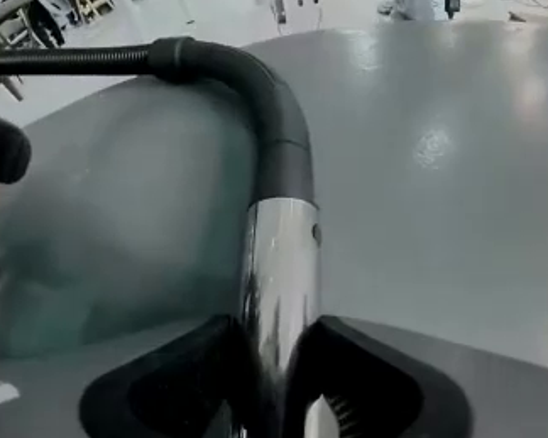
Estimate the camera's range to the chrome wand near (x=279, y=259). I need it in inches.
Approximately 4.2 inches
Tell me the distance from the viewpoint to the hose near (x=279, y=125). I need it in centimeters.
Approximately 13.1 centimeters
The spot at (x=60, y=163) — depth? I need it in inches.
Approximately 9.8 inches
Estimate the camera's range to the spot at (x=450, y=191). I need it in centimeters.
Approximately 14.5 centimeters
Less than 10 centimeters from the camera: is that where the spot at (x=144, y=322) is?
No
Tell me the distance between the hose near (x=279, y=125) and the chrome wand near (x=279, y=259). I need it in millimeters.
Approximately 71 millimeters
